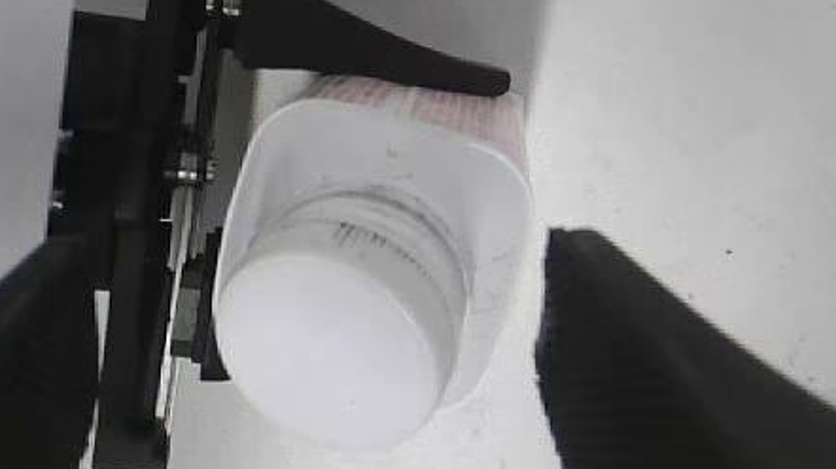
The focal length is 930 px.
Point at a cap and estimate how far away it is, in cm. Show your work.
Position in the image: (343, 343)
Edges: (289, 427), (400, 204)
Size in the image = √((400 - 289)² + (427 - 204)²) = 249 px
Physical size ≈ 4.1 cm
Distance from the camera = focal length · physical size / size in the image = 930 · 4.1 / 249 = 15.3 cm
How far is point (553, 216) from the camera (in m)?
0.262
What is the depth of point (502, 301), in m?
0.169
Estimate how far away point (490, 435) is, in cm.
28.0
